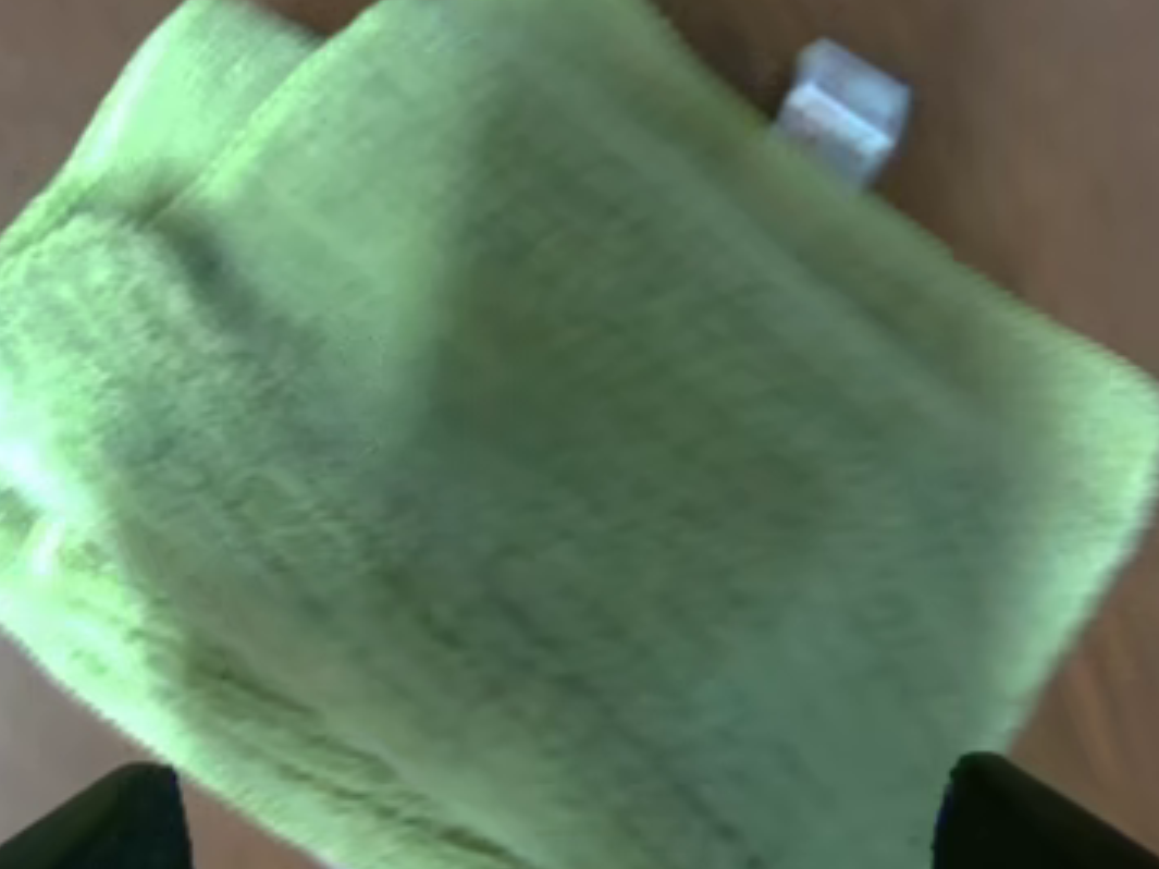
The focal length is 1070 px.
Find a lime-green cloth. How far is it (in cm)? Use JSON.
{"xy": [540, 494], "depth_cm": 16.4}
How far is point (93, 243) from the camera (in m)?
0.14
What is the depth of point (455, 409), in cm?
16.0
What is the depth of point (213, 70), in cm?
15.3
